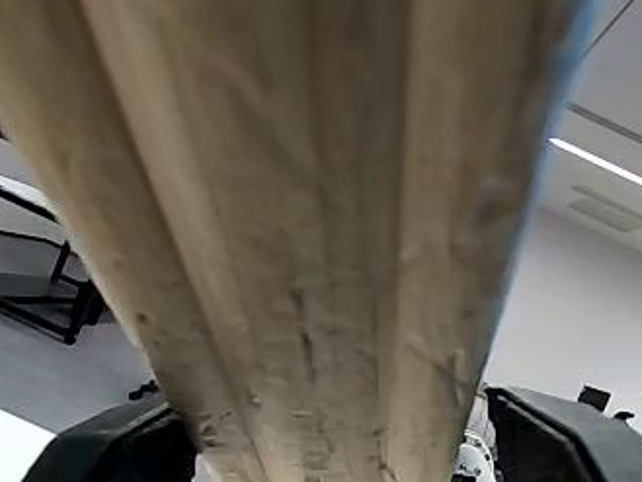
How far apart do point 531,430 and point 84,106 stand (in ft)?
0.212

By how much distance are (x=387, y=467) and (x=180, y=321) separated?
0.041m

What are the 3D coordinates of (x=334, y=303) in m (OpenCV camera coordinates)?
(0.002, 0.007, 0.065)

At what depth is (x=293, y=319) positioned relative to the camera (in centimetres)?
6.7

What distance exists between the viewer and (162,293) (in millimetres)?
67

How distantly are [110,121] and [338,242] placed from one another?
2.4 cm

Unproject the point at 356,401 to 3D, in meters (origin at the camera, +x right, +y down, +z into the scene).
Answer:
(0.005, 0.021, 0.076)

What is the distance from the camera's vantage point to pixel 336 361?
7.1cm

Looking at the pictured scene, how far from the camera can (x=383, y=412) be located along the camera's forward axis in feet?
0.252

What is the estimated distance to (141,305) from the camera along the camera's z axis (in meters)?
0.069

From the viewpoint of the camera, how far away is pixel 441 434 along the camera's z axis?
0.079 meters

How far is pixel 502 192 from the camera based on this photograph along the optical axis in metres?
0.057

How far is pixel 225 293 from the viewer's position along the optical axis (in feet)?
0.215

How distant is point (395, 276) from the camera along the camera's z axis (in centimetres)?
6.2

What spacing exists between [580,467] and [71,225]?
62 millimetres

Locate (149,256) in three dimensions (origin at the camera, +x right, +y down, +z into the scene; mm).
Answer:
(-18, 2, 65)

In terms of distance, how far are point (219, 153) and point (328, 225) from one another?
0.012m
